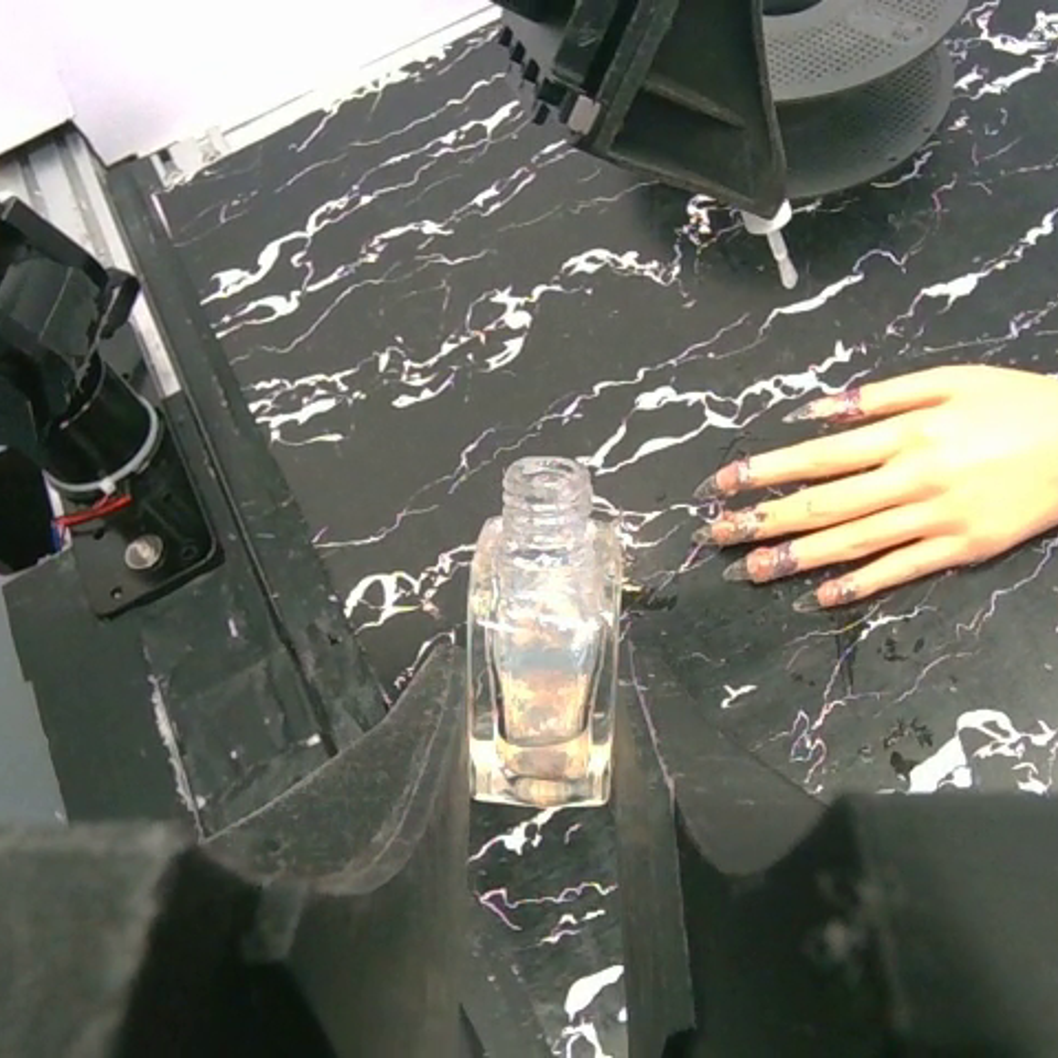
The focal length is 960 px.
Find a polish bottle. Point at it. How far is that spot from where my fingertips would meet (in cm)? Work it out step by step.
Where the fingertips would meet: at (513, 652), depth ≈ 14.9 cm
Polish bottle: at (545, 563), depth ≈ 12.7 cm
Forward = object depth − fingertip depth = 12.7 − 14.9 = -2.2 cm
Right of the fingertips ≈ 0.5 cm
Down from the fingertips ≈ -1.4 cm
Total distance = √(forward² + right² + down²) = √((-2.2)² + 0.5² + (-1.4)²) = 2.7 cm
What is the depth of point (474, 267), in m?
0.55
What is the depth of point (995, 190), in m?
0.51
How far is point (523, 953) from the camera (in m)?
0.37
